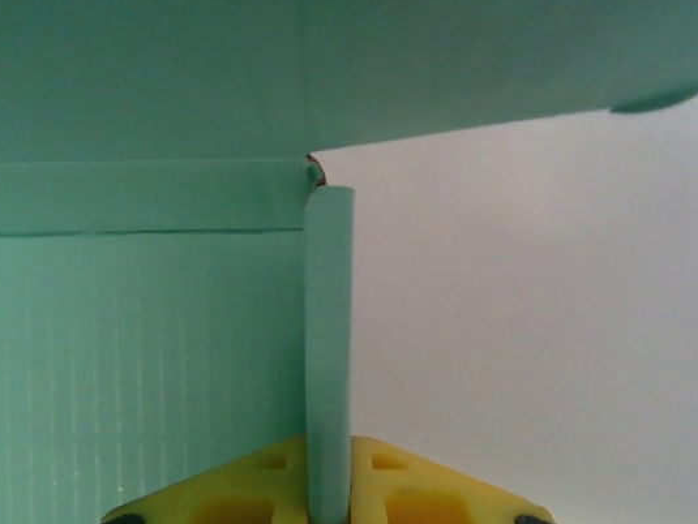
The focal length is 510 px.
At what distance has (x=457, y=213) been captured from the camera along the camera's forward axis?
14.3 cm

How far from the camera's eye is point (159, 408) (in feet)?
0.40

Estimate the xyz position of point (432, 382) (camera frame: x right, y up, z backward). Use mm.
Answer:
(22, -32, -138)

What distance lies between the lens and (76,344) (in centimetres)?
12.2

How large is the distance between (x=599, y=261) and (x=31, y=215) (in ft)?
0.50

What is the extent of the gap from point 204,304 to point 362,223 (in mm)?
47

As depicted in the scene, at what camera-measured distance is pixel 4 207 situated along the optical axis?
0.406ft

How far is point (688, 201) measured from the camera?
0.15 m

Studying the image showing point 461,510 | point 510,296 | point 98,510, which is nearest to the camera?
point 461,510

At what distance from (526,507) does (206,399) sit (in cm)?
8.0

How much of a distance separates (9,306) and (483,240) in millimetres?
125

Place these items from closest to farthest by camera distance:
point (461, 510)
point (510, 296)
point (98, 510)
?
point (461, 510)
point (98, 510)
point (510, 296)

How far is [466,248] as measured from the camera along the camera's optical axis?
5.62 inches

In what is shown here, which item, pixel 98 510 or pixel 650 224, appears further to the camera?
pixel 650 224

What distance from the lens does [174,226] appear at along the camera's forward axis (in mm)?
127

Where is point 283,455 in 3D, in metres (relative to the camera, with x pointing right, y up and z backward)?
(-0.011, -0.031, -0.081)

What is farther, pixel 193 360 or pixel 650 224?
pixel 650 224

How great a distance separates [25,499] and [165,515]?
3.21 inches

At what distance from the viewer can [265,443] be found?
0.12 m

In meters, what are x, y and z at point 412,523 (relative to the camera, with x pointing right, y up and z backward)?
(0.009, -0.037, -0.073)

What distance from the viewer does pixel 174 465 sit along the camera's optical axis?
0.12m

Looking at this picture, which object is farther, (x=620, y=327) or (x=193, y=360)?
(x=620, y=327)

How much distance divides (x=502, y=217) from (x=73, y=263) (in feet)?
0.38
